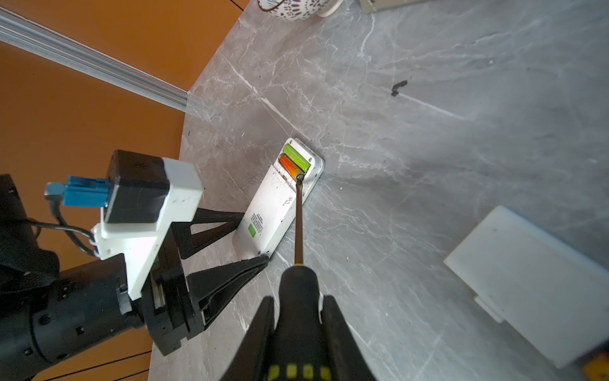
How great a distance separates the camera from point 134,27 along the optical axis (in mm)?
457

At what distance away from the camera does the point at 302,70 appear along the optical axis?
9.70 inches

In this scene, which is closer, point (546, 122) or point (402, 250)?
point (546, 122)

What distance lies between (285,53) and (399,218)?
0.802 feet

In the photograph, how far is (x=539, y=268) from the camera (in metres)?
0.091

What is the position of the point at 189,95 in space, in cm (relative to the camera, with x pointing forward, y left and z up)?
(62.5, 31.5, 24.5)

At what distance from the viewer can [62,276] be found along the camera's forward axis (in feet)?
0.505

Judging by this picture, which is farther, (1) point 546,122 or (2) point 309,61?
(2) point 309,61

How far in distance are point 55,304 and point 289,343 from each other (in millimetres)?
177

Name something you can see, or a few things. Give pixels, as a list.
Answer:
- screwdriver [299, 223]

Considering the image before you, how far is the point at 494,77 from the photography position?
117 mm

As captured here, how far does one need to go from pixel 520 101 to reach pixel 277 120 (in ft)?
0.703

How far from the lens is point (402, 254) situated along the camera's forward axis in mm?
136

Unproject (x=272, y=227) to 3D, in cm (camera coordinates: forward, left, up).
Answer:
(21.0, 2.5, -4.0)

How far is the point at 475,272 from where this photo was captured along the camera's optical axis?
10.7 centimetres

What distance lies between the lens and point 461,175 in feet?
0.396

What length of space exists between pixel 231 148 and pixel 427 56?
11.38 inches

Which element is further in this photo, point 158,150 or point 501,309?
point 158,150
